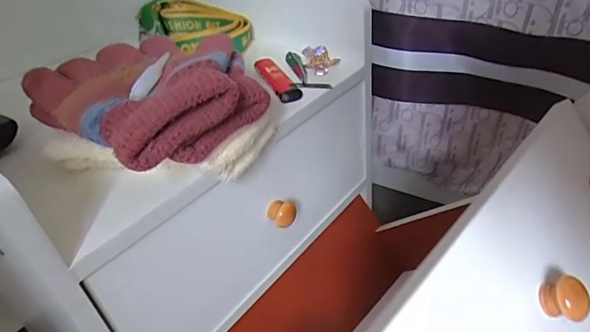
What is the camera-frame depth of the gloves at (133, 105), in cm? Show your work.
Edges: (29, 110), (271, 104)
Actual size across the line of sight ≈ 16.1 cm
Size in pixels = √((271 - 29)² + (110 - 104)²) = 242 px
Focal length ≈ 430 px
Depth = focal length × actual size / size in pixels = 430 × 16.1 / 242 = 28.6 cm
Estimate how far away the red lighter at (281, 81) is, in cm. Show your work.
Edges: (258, 60), (296, 101)
Actual size across the line of sight ≈ 5.0 cm
Size in pixels = √((296 - 258)² + (101 - 60)²) = 56 px
Depth = focal length × actual size / size in pixels = 430 × 5.0 / 56 = 38.4 cm
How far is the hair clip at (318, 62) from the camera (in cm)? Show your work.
Edges: (303, 60), (340, 60)
Actual size across the line of sight ≈ 3.6 cm
Size in pixels = 340 - 303 = 37 px
Depth = focal length × actual size / size in pixels = 430 × 3.6 / 37 = 41.8 cm
